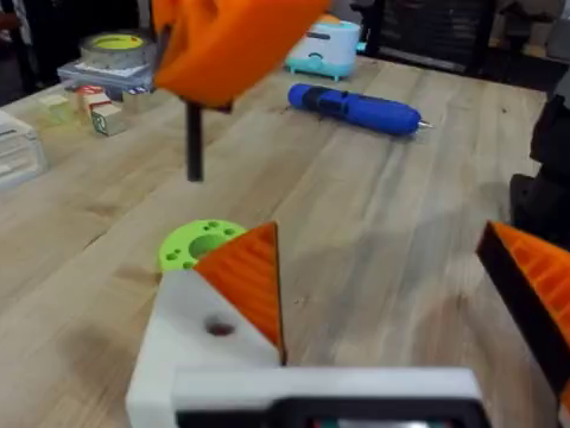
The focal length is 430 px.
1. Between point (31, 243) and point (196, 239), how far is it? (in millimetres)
156 millimetres
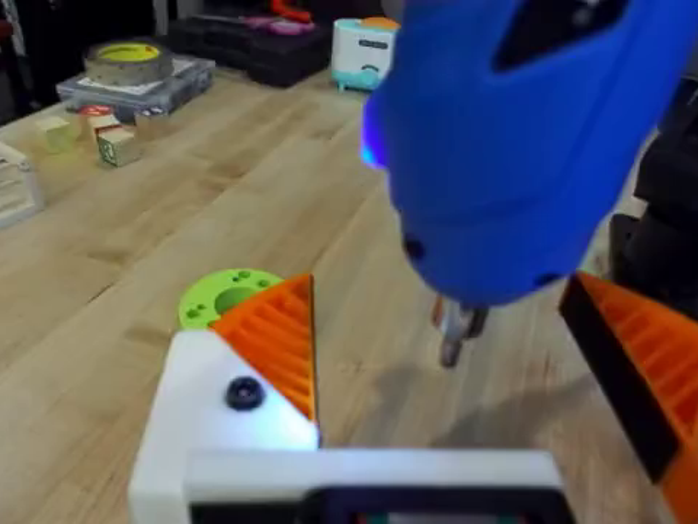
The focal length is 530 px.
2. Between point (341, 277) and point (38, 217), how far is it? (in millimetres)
290 millimetres
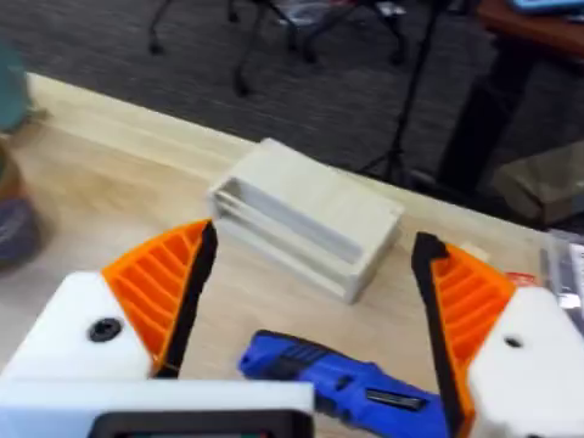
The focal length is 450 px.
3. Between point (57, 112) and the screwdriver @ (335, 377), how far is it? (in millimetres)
515 millimetres
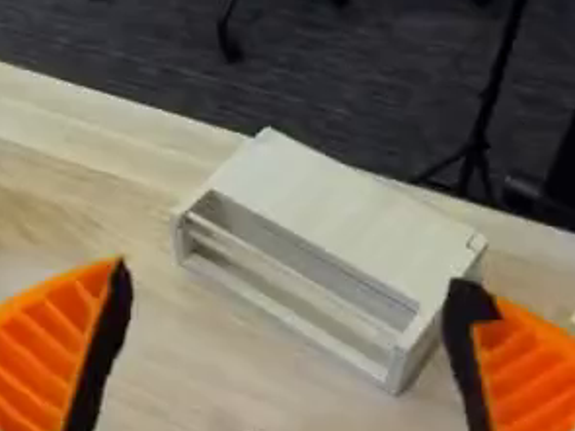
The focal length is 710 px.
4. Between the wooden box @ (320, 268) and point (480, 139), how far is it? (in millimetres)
1202 millimetres
